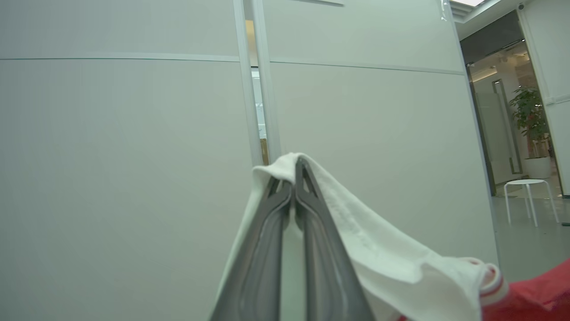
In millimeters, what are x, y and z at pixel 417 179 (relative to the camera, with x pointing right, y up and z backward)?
(503, -95, -814)

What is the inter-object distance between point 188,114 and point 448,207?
3.269 ft

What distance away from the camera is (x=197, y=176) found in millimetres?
580

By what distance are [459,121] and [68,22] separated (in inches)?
55.43

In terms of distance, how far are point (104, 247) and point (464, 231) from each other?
120.3 cm

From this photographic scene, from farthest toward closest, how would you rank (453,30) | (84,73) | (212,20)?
(453,30) → (212,20) → (84,73)

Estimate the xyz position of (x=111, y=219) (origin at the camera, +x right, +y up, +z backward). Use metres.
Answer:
(-0.411, -0.156, -0.504)

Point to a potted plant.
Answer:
(530, 116)

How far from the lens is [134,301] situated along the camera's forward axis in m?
0.492

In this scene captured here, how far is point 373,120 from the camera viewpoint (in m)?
0.787

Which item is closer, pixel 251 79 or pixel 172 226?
pixel 172 226

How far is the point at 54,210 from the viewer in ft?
1.539

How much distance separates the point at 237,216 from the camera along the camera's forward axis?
59.6 cm

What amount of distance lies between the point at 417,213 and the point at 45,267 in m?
1.076

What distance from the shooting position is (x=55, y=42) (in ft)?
1.671

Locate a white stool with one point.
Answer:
(529,196)

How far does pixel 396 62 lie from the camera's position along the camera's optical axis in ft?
2.804

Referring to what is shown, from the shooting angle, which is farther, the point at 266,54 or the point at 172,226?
the point at 266,54

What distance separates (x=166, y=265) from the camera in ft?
1.727
